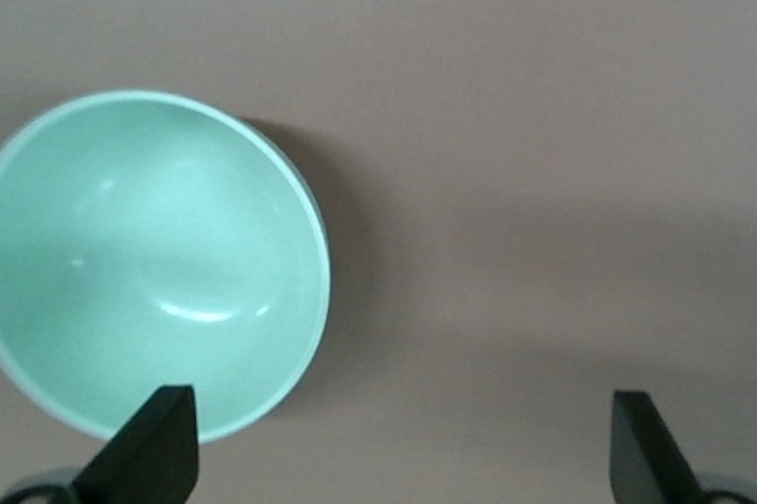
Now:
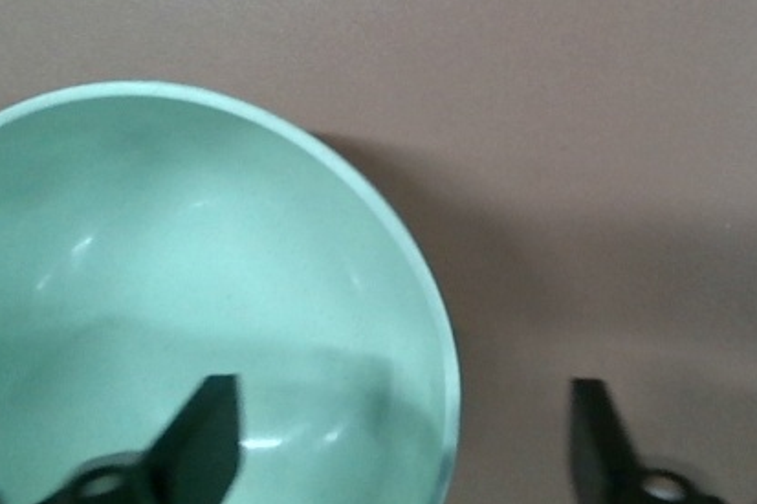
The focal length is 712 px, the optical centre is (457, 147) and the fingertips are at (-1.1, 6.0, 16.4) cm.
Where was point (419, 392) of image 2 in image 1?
[310, 289]
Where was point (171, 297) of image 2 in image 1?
[161, 222]
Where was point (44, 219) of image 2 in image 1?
[82, 170]
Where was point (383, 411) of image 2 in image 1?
[291, 298]
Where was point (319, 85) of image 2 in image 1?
[262, 89]
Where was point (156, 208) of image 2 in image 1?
[152, 168]
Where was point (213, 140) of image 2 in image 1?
[192, 124]
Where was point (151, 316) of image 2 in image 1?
[148, 233]
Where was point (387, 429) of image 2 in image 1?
[293, 309]
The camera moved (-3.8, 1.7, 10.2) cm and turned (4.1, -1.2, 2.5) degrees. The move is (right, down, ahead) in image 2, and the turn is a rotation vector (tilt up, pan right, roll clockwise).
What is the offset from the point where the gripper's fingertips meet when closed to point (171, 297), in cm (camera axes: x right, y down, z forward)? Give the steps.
Same point in image 1: (161, 222)
Lens distortion: small
Corrected for the turn = (161, 222) rotated by (-4.1, 1.2, -2.5) degrees = (180, 286)
Parallax in y = 286 - 297 = -11 px
Pixels from centre = 286 - 147 = 139 px
Depth = (focal length * move down - pixels from centre * move ahead) / parallax = (712 * 1.7 - 139 * 10.2) / (-11) = (1210.4 - 1417.8) / (-11) = -207.4 / (-11) = 18.9 cm
Right of the camera = (x - centre x) * depth / focal length = (171 - 457) * 18.9 / 712 = -7.6 cm
Down from the camera = (y - centre y) * depth / focal length = (297 - 147) * 18.9 / 712 = 4.0 cm
Offset = (right, down, depth) - fingertips = (-7.6, 4.0, 18.9) - (-1.1, 6.0, 16.4) = (-6.5, -2.0, 2.5) cm
Between the fingers? no
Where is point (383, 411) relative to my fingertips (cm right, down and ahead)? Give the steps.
Same point in image 1: (291, 298)
Lens distortion: small
Corrected for the turn = (291, 298) rotated by (-4.1, 1.2, -2.5) degrees = (312, 358)
Parallax in x = 312 - 383 = -71 px
Pixels from centre = 312 - 457 = -145 px
Depth = (focal length * move right - pixels from centre * move ahead) / parallax = (712 * (-3.8) - (-145) * 10.2) / (-71) = (-2705.6 - (-1479)) / (-71) = -1226.6 / (-71) = 17.3 cm
Right of the camera = (x - centre x) * depth / focal length = (383 - 457) * 17.3 / 712 = -1.8 cm
Down from the camera = (y - centre y) * depth / focal length = (411 - 147) * 17.3 / 712 = 6.4 cm
Offset = (right, down, depth) - fingertips = (-1.8, 6.4, 17.3) - (-1.1, 6.0, 16.4) = (-0.7, 0.4, 0.9) cm
Between the fingers? maybe
